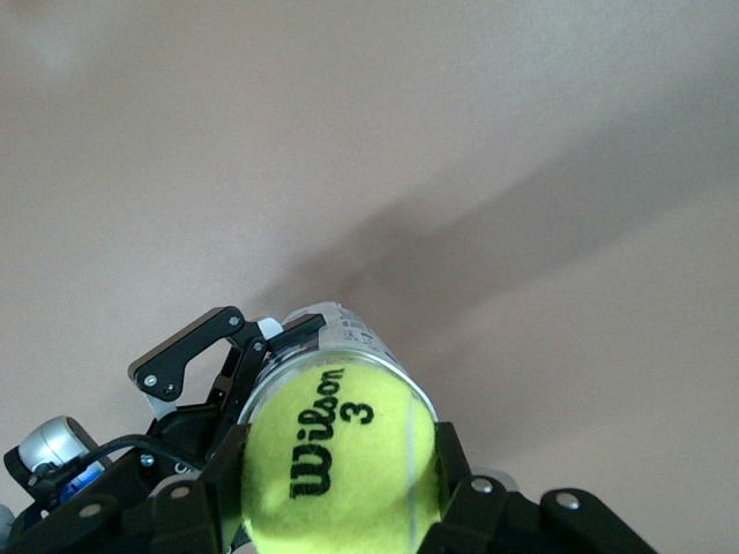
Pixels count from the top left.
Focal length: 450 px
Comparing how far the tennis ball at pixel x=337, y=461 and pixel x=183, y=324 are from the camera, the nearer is the tennis ball at pixel x=337, y=461.
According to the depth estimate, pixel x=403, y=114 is 33.6 centimeters from the camera.
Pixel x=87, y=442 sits 27.0 centimeters from the camera.
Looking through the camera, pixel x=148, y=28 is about 34.5 centimeters away.
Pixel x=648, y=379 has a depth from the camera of 36.7 centimeters.
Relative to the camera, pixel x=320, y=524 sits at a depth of 11.7 centimeters.
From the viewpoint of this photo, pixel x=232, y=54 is 34.2 centimeters away.
